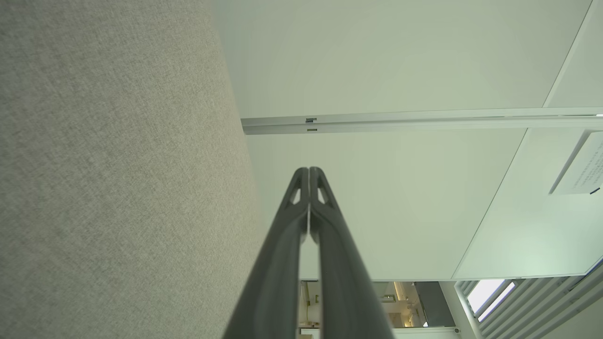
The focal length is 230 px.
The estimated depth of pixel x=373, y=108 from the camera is 73.1 cm.
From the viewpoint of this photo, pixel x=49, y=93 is 11.8 cm away.
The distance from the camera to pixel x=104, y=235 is 15.1 cm.
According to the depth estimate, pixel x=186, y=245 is 24.0 cm from the camera.
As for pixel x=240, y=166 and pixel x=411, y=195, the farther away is pixel x=411, y=195.
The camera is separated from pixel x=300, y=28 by 60.9 cm.
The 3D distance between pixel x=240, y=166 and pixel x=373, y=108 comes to 49.7 cm.
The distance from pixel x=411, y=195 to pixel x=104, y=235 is 98.5 cm.
